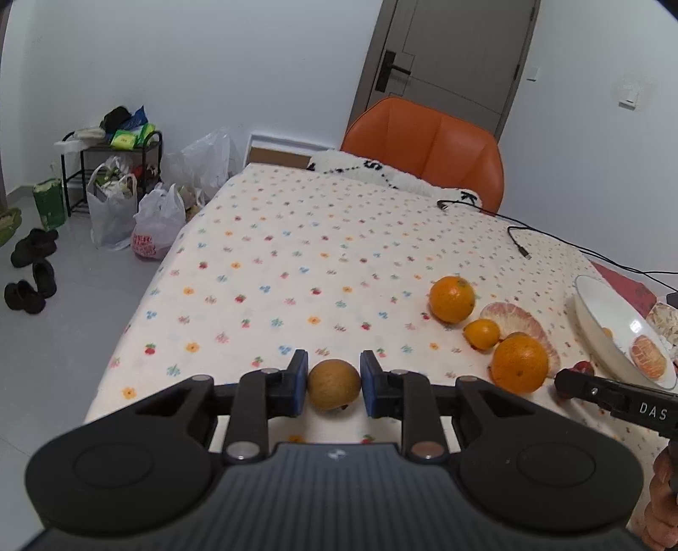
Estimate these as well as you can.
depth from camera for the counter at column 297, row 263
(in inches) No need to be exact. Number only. 10
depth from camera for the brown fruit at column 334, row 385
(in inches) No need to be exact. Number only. 5
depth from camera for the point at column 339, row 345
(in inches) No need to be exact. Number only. 8
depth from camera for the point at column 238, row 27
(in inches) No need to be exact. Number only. 45
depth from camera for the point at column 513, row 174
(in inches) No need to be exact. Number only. 57
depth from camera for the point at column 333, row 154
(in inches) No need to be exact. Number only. 31
